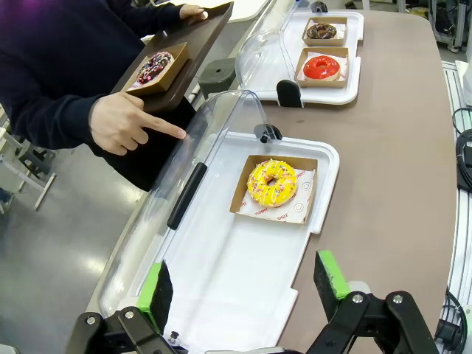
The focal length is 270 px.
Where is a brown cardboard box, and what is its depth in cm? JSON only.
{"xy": [341, 51], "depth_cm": 61.9}
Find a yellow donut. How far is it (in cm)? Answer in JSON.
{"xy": [276, 195], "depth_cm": 47.0}
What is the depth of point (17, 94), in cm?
43.7
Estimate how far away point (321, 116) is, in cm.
56.8
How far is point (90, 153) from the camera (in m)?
2.570
